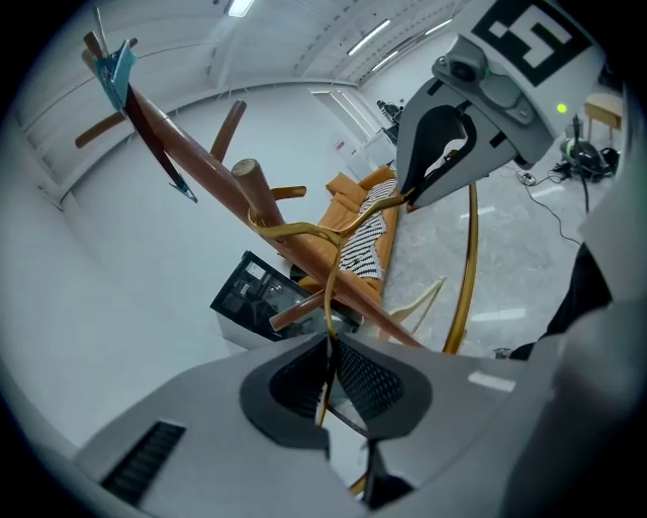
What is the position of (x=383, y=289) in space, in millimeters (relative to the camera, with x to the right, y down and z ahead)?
(513, 278, 1291)

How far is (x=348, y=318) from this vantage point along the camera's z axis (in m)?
1.273

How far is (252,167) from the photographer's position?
8.0 centimetres

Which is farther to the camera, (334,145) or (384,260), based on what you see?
(334,145)

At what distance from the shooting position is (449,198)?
1.302 metres

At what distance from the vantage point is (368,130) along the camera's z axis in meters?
3.601

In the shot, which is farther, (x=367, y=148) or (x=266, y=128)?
(x=367, y=148)

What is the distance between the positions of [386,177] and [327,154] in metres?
0.986

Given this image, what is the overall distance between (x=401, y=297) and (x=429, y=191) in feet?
3.931

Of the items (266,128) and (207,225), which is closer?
(207,225)

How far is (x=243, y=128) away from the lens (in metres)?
1.292

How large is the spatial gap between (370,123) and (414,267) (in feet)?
16.242

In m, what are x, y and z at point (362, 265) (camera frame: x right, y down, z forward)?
(0.283, 0.054, 1.160)

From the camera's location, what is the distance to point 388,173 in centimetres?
177.8

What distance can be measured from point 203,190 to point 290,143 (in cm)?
127.6

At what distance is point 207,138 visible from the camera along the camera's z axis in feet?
3.437

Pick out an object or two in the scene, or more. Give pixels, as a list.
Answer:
- wire (326, 304)

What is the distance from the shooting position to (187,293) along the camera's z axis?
0.852m
